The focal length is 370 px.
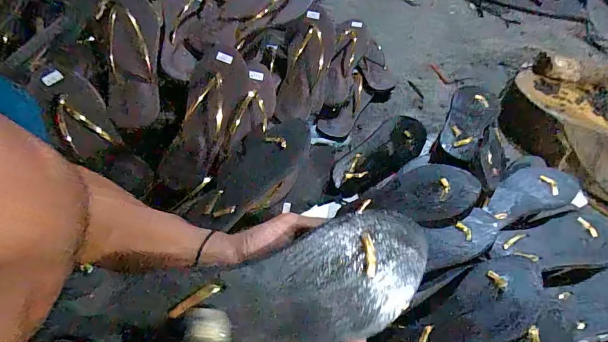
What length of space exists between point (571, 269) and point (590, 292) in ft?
0.121

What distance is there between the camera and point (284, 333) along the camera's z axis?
0.512 metres

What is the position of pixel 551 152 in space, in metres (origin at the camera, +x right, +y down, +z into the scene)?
(0.501, -0.037, 0.692)

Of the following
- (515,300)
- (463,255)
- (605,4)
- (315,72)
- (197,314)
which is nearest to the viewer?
(197,314)

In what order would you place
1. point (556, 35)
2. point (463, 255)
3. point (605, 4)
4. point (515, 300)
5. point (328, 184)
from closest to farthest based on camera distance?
point (515, 300) < point (463, 255) < point (328, 184) < point (556, 35) < point (605, 4)

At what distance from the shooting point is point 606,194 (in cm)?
66.2

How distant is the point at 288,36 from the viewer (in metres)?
0.689

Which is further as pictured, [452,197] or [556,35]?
[556,35]

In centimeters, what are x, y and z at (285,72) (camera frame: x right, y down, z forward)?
(-3.5, -19.8, 73.9)

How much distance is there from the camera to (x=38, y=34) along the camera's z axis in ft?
1.637

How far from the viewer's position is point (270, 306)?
0.298m

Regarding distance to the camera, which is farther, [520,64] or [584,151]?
[520,64]

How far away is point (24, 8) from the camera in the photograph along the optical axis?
0.477 metres

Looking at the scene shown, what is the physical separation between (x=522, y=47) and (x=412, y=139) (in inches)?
25.07

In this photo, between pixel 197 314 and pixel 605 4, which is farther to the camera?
pixel 605 4

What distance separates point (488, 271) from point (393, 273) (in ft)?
0.430

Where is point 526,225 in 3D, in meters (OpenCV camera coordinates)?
(0.357, 0.088, 0.556)

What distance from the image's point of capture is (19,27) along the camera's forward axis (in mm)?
488

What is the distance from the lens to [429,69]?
3.080 ft

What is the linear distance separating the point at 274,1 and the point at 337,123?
267 millimetres

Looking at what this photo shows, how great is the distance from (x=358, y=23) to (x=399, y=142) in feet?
1.052

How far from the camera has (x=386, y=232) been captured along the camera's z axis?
553mm

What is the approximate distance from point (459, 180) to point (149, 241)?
451 mm
